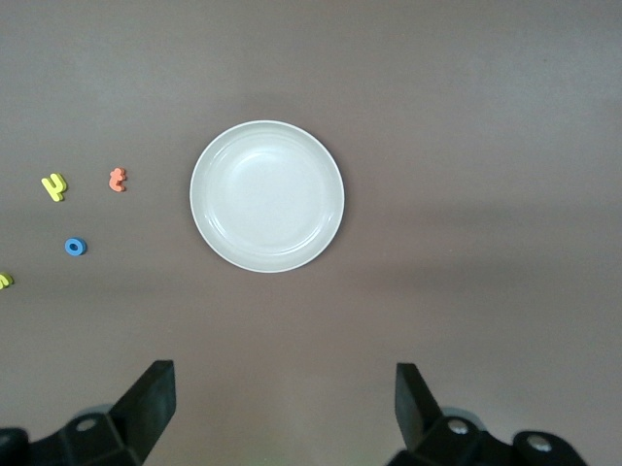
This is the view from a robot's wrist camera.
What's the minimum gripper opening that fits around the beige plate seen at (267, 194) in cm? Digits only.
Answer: 19.9
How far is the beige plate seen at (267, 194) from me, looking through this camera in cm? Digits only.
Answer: 50.2
